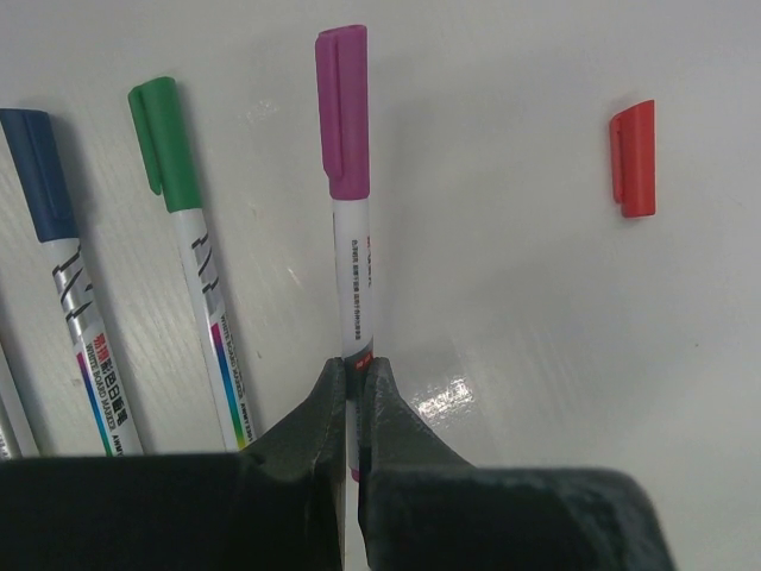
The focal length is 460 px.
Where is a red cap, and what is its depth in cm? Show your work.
Pixel: (633, 127)
Endpoints: (632, 107), (633, 217)
Size in pixels = sqrt((633 - 632)^2 + (217 - 107)^2) = 110 px
Physical size ≈ 3.9 cm
Distance = focal length * physical size / size in pixels = 460 * 3.9 / 110 = 16.3 cm
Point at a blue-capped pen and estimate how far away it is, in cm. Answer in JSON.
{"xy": [27, 127], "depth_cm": 13.6}
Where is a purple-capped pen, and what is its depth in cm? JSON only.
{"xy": [341, 46], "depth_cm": 10.2}
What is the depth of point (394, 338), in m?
0.170
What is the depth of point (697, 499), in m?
0.197
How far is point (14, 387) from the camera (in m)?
0.148
